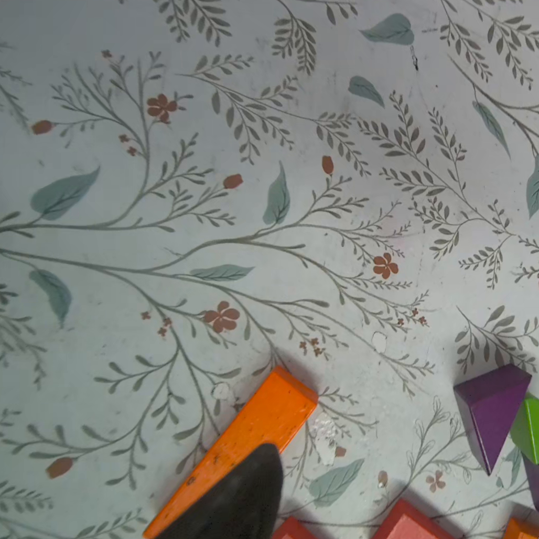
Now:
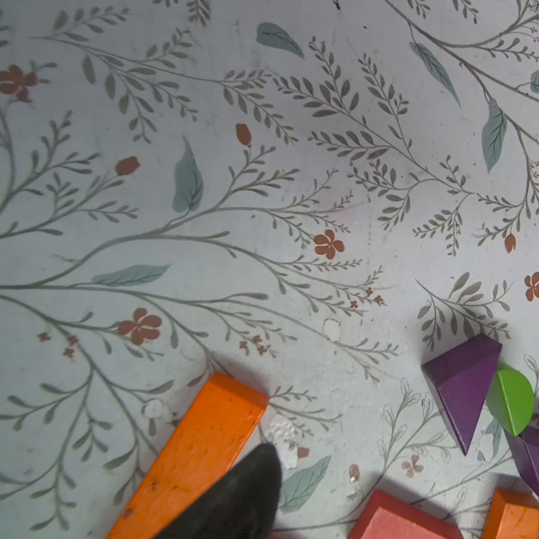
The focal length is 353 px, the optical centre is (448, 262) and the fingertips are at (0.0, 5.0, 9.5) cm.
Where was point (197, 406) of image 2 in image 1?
[261, 394]
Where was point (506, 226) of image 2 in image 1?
out of view
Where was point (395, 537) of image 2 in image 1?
out of view
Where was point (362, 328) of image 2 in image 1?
[405, 344]
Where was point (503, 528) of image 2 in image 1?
out of view
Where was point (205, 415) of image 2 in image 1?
[266, 402]
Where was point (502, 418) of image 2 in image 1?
[525, 446]
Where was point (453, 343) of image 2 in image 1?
[484, 369]
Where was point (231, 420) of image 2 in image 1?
[287, 411]
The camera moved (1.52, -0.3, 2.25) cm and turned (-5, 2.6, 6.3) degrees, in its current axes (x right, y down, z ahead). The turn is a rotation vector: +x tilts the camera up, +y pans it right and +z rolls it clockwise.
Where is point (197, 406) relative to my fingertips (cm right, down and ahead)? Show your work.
Match in image 1: (261, 394)
Lens distortion: small
Without the rotation = (261, 394) rotated by (5, -2.6, -6.3) degrees = (260, 383)
Parallax in x = 260 − 197 = 63 px
Pixels from centre = 260 − 448 = -188 px
Depth = (focal length × move right − pixels from centre × move ahead) ÷ parallax = (353 × 1.52 − (-188) × 2.25) ÷ 63 = (536.56 − (-423)) ÷ 63 = 959.56 ÷ 63 = 15.2 cm
Right of the camera ≈ -10.8 cm
Down from the camera ≈ 5.8 cm
Offset = (right, down, depth) − fingertips = (-10.8, 5.8, 15.2) − (0.0, 5.0, 9.5) = (-10.8, 0.8, 5.7) cm
Is that point where the fingertips would close? no
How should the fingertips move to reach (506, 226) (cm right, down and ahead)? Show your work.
Match in image 1: out of view, so can't triangulate
Depth by eye ≈ 21.6 cm
Right of the camera ≈ 3.5 cm
Down from the camera ≈ -2.0 cm
Offset = (right, down, depth) − fingertips = (3.5, -2.0, 21.6) − (0.0, 5.0, 9.5) = (3.5, -7.0, 12.1) cm
Is that point where the fingertips would close? no
